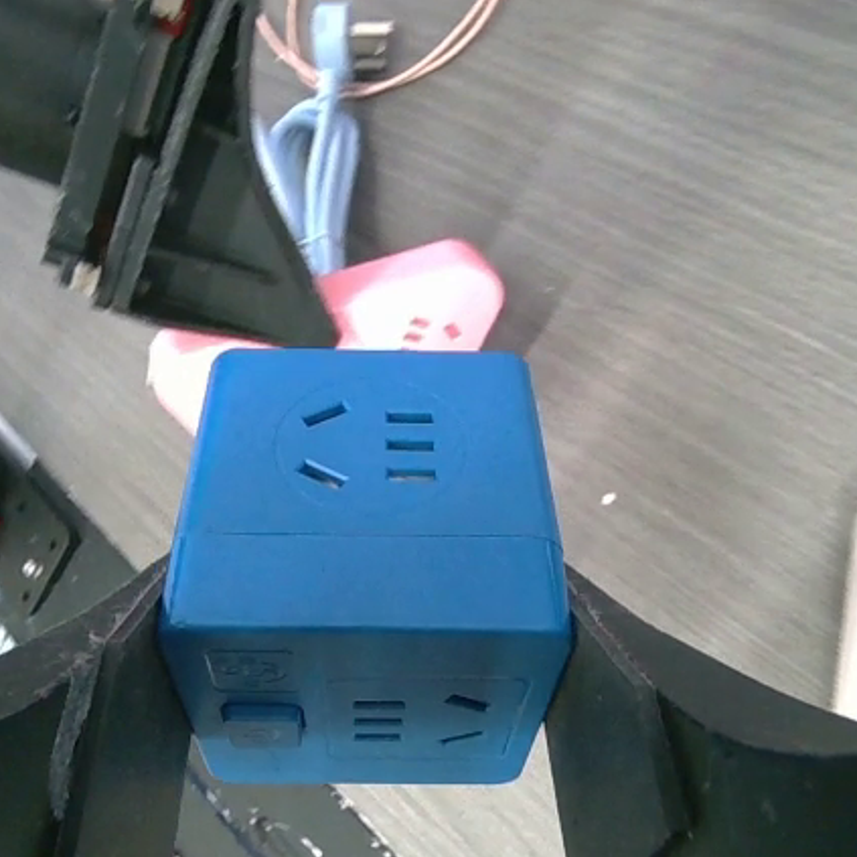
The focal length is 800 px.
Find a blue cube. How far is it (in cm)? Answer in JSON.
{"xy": [365, 629], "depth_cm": 10.6}
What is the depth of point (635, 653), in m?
0.095
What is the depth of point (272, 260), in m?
0.259
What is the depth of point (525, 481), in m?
0.125
